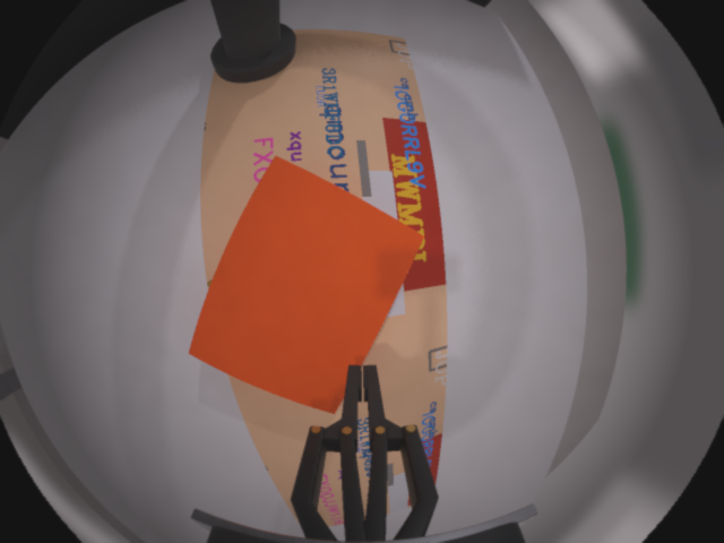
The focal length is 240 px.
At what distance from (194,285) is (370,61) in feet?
0.945

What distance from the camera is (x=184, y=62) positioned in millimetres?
145

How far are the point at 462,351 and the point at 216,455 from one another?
31.0cm

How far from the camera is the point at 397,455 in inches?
9.35

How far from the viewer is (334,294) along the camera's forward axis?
17.0cm

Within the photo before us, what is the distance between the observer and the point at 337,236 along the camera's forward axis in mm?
168

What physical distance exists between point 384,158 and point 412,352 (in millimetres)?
188

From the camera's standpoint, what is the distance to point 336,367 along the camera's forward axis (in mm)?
174

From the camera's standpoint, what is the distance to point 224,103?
6.53 inches

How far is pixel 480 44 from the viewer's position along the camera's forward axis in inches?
9.05

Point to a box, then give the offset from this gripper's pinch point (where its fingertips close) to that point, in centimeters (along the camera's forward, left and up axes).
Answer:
(302,287), offset (0.6, 4.2, 5.9)

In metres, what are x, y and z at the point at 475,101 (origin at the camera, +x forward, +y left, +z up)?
(0.230, -0.144, 0.215)

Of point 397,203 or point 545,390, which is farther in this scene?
point 545,390

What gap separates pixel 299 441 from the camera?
207 millimetres

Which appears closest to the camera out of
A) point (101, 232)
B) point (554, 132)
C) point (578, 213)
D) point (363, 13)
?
point (101, 232)

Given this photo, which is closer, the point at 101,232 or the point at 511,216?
the point at 101,232

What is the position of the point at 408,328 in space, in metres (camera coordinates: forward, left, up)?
(0.225, -0.045, -0.055)

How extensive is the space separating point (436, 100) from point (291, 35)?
17.3 cm
